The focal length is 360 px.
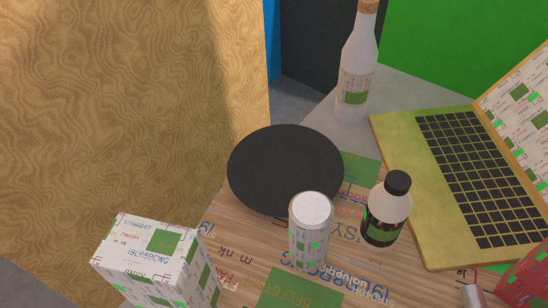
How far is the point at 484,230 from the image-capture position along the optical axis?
52.4cm

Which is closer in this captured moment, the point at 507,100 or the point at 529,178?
the point at 529,178

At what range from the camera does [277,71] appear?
6.740 feet

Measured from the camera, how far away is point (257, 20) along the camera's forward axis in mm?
940

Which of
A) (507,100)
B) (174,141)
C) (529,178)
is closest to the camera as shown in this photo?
(529,178)

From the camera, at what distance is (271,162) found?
2.063 ft

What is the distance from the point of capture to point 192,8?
0.75 meters

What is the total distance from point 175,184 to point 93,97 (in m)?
0.38

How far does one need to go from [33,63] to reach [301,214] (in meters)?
0.47

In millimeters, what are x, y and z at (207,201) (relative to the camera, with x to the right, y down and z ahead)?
(-215, 152, 1161)

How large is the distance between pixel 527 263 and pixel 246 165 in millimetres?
409

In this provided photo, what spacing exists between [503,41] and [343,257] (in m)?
0.55

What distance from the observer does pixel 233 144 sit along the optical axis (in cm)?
112.9

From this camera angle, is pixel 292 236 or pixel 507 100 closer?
pixel 292 236

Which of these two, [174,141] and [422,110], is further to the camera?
[174,141]

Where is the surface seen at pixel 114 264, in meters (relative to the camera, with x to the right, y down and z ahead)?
(-0.154, 0.107, 0.350)

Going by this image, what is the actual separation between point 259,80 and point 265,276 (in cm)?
69.6

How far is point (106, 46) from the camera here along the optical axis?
0.63 m

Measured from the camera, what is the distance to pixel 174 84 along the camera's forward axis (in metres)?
0.81

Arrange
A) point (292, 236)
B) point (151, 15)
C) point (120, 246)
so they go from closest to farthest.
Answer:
point (120, 246) < point (292, 236) < point (151, 15)

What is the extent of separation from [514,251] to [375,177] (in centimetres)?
21.7

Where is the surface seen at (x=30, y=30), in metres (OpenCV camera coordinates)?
(-0.354, -0.180, 0.526)

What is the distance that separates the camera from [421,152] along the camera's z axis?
24.40 inches
